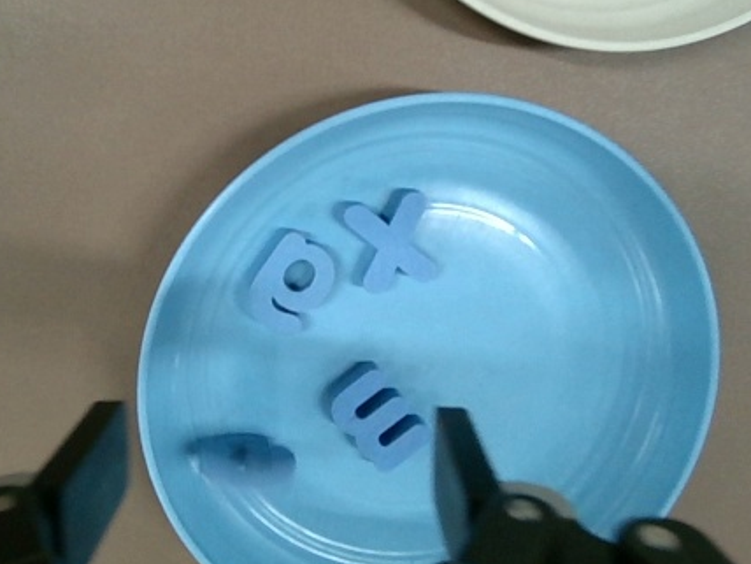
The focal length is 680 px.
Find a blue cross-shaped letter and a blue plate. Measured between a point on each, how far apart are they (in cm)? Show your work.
Blue cross-shaped letter: at (397, 255), depth ~ 23.3 cm
Blue plate: at (560, 317), depth ~ 24.7 cm
Gap across the image ~ 6.6 cm
Depth gap = 24.7 - 23.3 = 1.4 cm
Total distance = sqrt(gap across the image**2 + depth gap**2) = sqrt(6.6**2 + 1.4**2) = 6.7 cm
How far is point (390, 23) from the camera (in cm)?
23.1
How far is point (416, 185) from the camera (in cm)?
23.3
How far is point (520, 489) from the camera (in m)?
0.116
